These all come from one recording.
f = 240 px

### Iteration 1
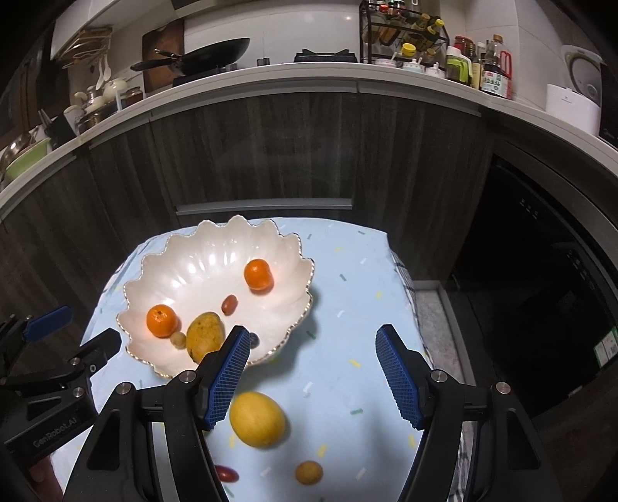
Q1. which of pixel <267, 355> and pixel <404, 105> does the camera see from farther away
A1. Pixel <404, 105>

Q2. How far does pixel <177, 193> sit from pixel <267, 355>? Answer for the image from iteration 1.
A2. 67.9 cm


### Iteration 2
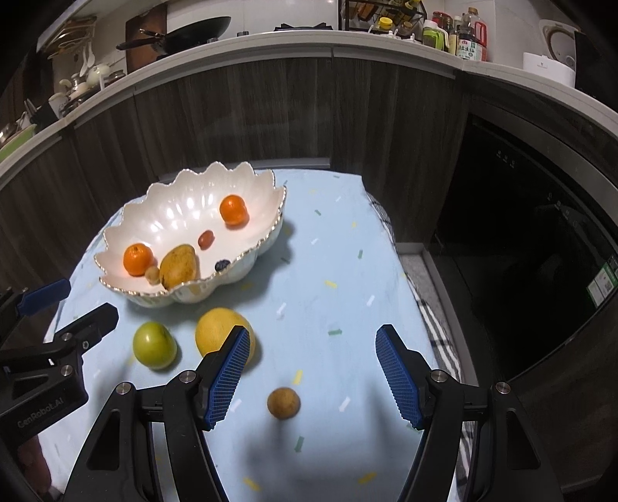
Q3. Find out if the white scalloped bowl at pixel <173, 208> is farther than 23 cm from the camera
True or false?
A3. True

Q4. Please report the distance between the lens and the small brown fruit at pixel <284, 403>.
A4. 16.7 cm

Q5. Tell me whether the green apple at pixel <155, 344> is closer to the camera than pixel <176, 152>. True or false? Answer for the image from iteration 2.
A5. True

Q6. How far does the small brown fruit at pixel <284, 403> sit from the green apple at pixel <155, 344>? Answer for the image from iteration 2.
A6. 13.0 cm


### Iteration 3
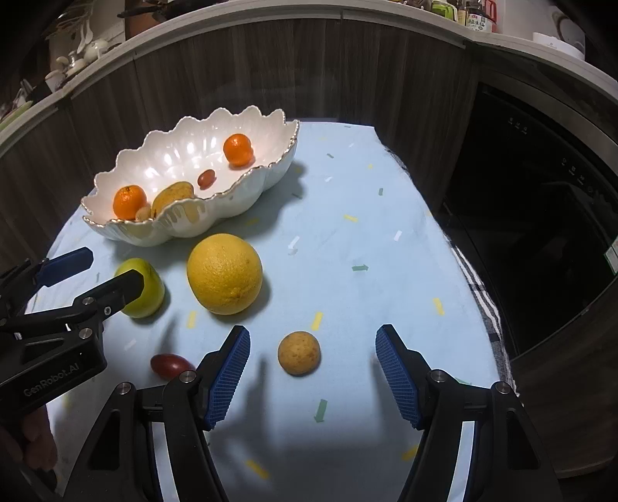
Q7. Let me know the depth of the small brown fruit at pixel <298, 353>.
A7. 13.3 cm

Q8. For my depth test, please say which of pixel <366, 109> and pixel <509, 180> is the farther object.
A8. Pixel <366, 109>

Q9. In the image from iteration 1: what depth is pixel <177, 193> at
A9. 66.1 cm

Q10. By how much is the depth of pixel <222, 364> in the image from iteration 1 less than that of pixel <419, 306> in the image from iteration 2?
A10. 16.0 cm

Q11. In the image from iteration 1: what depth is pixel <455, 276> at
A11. 76.3 cm

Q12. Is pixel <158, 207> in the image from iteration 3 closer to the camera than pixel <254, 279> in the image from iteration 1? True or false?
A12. True

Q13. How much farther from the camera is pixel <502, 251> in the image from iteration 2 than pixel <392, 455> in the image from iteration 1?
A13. 27.9 cm

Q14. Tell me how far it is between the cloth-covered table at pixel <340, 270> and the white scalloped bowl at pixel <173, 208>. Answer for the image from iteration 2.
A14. 30.3 cm

